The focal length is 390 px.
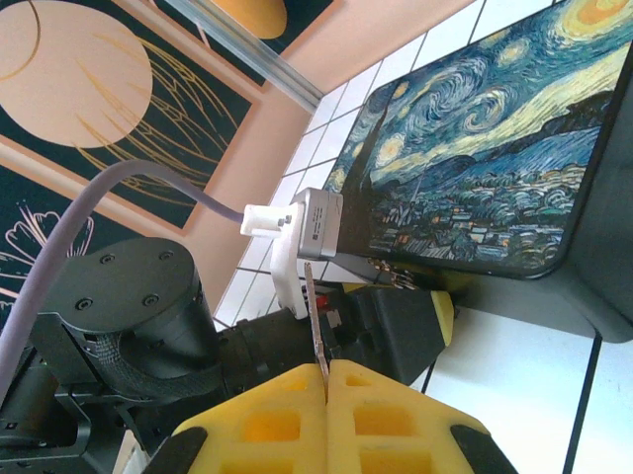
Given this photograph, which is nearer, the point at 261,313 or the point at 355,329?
the point at 355,329

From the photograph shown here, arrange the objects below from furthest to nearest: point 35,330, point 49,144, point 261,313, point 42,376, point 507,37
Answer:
point 49,144 > point 261,313 > point 507,37 > point 42,376 > point 35,330

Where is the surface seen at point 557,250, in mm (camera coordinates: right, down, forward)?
(98, 4, 157)

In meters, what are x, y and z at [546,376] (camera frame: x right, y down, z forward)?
(0.130, 0.076, 0.218)

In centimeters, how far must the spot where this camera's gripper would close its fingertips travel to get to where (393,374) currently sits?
13.9

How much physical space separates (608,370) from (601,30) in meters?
0.171

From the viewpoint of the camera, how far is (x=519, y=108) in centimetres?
21.2

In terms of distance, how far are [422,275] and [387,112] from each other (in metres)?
0.169

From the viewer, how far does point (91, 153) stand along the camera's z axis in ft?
2.241

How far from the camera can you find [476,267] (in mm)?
186

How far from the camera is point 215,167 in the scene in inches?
31.04

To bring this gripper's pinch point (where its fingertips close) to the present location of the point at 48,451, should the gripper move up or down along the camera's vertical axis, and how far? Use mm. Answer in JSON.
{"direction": "down", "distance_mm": 67}

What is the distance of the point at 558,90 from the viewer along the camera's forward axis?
19.6 centimetres

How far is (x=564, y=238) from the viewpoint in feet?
0.515

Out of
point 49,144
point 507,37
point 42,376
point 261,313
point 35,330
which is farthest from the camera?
point 49,144

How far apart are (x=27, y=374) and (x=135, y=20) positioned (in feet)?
2.405

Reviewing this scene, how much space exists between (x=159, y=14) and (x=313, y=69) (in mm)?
312

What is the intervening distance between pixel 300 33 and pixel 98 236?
0.528 m

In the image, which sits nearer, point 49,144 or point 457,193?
point 457,193

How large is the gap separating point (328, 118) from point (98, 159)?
0.420 metres

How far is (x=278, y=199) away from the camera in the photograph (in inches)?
28.74

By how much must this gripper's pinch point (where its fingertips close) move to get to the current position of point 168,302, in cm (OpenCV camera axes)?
(-6.0, -1.0, 6.0)

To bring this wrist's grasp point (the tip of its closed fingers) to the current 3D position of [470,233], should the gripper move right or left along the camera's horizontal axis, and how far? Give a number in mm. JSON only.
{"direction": "right", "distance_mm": 76}

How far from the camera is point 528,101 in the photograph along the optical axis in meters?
0.209

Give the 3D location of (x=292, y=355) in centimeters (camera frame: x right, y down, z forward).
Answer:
(-1.3, 6.3, 21.4)

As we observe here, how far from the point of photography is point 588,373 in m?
0.202

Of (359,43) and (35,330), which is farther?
(359,43)
